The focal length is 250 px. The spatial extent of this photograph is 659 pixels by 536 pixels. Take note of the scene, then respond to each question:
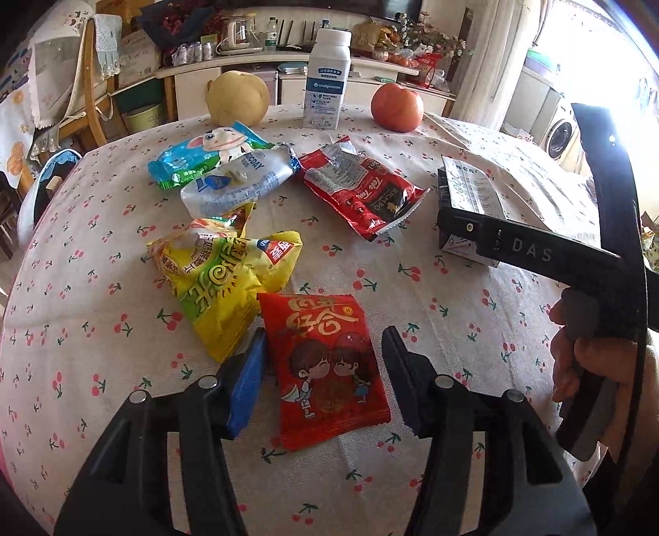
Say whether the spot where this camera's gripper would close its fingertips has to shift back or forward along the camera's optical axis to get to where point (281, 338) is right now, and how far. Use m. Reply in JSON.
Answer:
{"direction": "back", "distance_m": 0.024}

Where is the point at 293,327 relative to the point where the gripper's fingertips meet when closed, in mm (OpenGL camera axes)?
(-13, 10, 24)

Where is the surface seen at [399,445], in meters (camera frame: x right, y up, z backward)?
(0.037, -0.088, -0.100)

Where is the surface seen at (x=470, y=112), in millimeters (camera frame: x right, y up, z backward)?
(988, 1066, -1260)

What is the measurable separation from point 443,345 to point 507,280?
0.320 feet

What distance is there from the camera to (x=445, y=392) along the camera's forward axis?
67 mm

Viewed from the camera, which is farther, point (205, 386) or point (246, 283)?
point (246, 283)

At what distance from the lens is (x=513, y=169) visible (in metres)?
0.332

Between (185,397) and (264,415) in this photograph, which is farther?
(264,415)

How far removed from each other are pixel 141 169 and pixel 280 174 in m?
0.180

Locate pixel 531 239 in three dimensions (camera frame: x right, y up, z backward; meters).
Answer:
(0.100, 0.014, -0.091)

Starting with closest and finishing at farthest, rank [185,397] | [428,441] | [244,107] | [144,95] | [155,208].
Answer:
[185,397]
[428,441]
[155,208]
[244,107]
[144,95]

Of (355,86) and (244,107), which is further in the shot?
(355,86)

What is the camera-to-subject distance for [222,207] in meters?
0.162

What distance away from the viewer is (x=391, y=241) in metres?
0.179

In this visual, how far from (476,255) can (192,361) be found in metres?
0.204

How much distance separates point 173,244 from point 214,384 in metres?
0.083

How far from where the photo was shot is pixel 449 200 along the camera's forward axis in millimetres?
186

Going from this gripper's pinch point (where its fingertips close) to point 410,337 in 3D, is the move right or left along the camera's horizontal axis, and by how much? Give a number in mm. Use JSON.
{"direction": "right", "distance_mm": 50}

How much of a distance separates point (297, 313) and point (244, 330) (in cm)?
3.1

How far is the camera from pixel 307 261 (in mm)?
161

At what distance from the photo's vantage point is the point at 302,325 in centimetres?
10.6

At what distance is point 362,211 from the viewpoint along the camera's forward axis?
0.167 metres

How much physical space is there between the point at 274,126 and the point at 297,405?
31.0 cm

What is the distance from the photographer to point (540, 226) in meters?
0.220

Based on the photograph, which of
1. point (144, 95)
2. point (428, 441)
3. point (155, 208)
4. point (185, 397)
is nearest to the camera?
point (185, 397)

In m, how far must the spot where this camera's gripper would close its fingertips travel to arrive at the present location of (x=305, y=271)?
0.044
